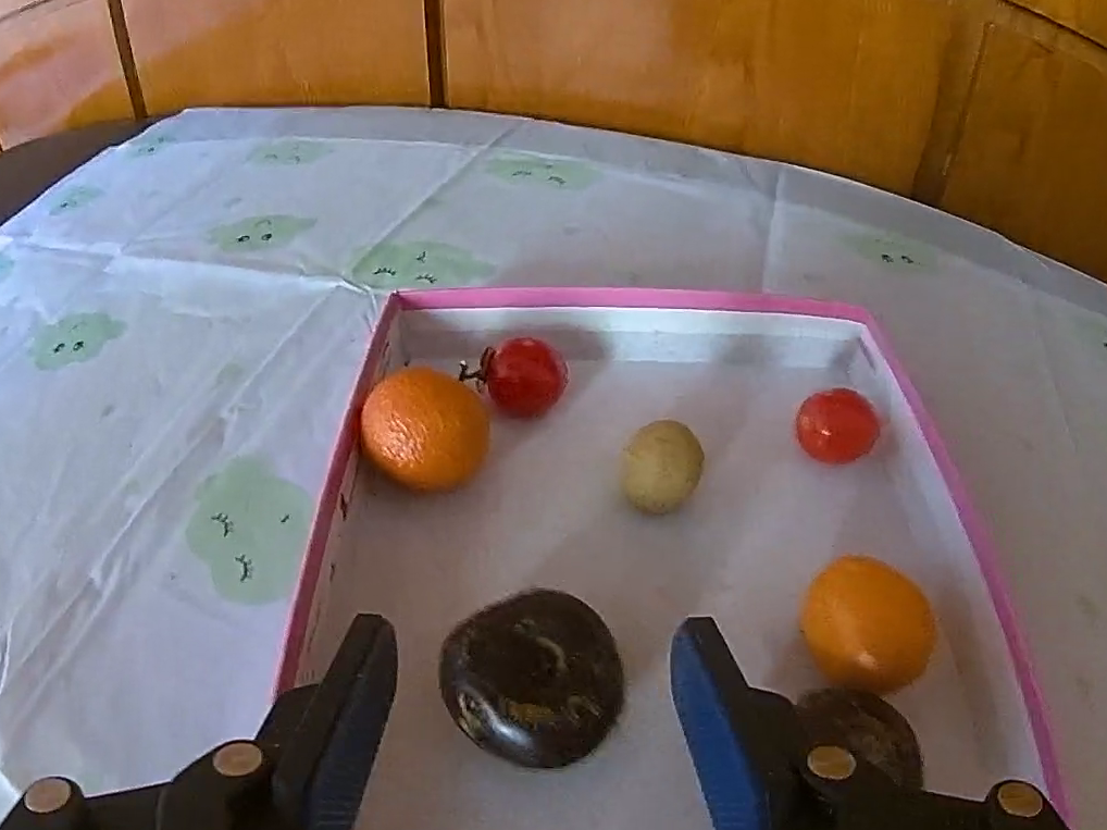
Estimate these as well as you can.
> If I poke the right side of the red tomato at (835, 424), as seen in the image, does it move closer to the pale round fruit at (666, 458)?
Yes.
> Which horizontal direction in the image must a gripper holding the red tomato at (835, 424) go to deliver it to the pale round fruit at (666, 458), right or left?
Left.
